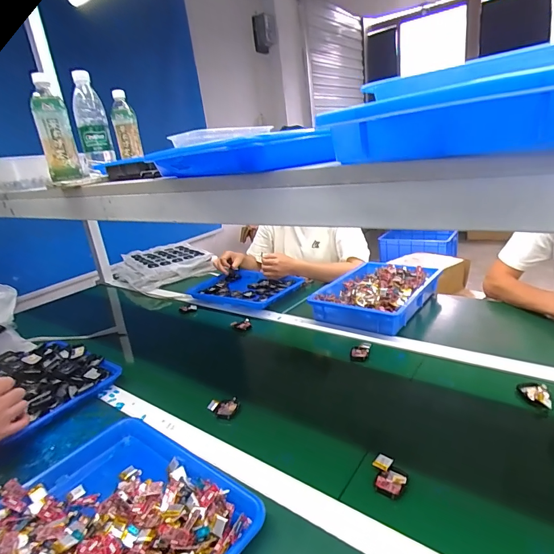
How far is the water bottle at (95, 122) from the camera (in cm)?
82.0
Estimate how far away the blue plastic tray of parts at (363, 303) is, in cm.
102.9
